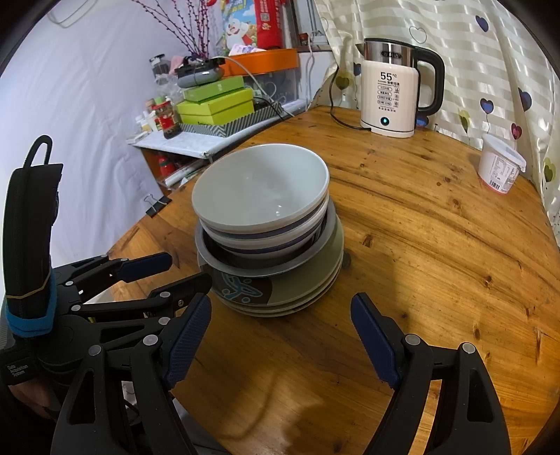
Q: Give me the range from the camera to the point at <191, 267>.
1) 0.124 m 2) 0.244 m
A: 2
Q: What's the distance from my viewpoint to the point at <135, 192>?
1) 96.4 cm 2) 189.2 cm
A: 1
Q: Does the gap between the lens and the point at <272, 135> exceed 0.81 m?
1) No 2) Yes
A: 1
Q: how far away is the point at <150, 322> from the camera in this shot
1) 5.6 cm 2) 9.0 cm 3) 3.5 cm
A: 2
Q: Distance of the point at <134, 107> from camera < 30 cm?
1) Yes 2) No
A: 2
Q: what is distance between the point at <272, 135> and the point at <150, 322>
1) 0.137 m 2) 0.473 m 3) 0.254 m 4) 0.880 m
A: 2
